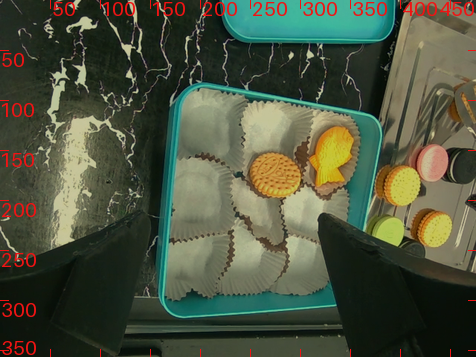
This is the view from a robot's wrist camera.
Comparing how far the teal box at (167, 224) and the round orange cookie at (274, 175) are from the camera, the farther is the round orange cookie.
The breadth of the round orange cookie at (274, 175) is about 4.8 cm.
